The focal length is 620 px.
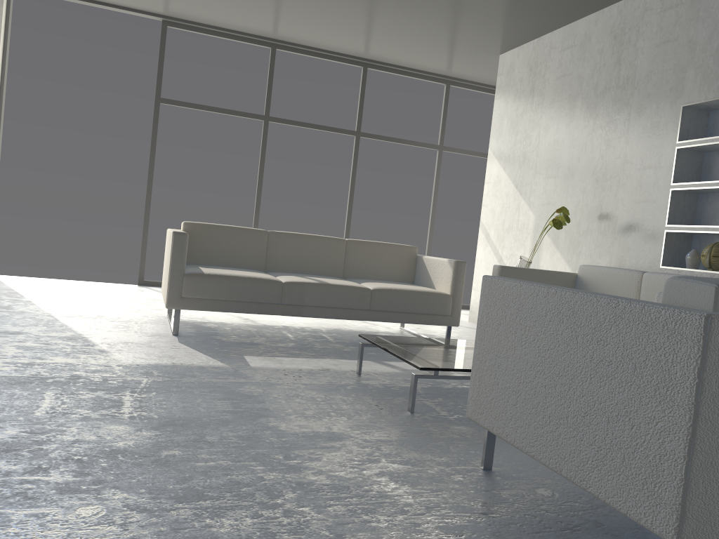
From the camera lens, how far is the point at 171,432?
1.93 meters

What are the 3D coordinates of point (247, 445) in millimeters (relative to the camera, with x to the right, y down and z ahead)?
(-341, 535, 1894)

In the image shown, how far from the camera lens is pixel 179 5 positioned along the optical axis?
5398 millimetres

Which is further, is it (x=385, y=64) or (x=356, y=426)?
(x=385, y=64)

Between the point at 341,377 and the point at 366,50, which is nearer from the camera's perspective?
the point at 341,377

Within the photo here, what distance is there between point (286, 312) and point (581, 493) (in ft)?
7.41

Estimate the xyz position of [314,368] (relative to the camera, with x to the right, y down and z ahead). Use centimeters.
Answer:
(-22, 49, 307)

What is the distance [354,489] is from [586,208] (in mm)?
3421

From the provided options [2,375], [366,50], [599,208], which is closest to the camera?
[2,375]

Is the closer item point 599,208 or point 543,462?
point 543,462

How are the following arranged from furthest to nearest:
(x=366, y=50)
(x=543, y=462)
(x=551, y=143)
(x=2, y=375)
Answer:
(x=366, y=50) > (x=551, y=143) > (x=2, y=375) > (x=543, y=462)

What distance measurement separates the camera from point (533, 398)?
1587 mm

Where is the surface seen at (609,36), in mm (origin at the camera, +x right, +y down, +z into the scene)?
(1767, -1648, 4396)

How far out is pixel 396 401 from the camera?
2.62m

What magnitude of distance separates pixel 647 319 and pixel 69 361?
2351 millimetres

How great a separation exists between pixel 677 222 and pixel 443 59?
311 cm

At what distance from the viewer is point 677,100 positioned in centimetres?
378

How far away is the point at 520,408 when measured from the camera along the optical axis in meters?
1.63

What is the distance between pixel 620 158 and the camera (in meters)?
4.19

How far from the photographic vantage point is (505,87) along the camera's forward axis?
5.64 meters

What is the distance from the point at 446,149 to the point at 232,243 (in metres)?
3.37

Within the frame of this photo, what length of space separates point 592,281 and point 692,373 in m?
2.98

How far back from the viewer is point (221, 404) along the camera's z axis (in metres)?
2.29
